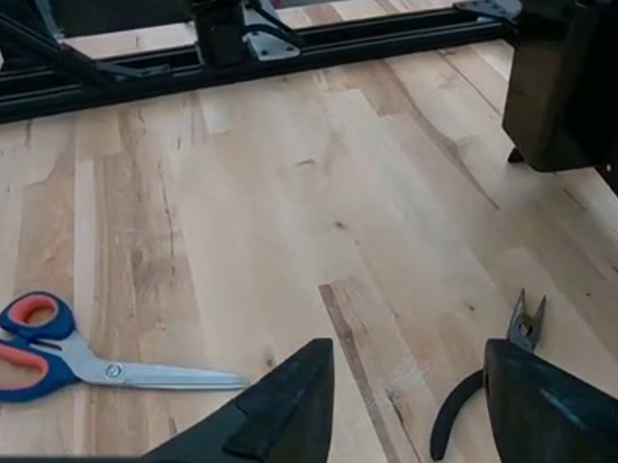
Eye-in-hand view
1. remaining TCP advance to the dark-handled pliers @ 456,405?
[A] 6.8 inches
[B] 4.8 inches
A
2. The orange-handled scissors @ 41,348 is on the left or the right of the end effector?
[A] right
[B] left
B
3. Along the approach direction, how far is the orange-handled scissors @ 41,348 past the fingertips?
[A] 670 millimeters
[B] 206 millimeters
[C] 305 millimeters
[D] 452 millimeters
B
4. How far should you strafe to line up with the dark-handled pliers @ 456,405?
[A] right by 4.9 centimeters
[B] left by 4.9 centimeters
A
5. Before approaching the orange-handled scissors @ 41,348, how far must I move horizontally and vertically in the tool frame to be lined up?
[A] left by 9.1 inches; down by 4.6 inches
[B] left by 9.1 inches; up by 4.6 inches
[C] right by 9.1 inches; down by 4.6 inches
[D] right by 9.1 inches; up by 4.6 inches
A
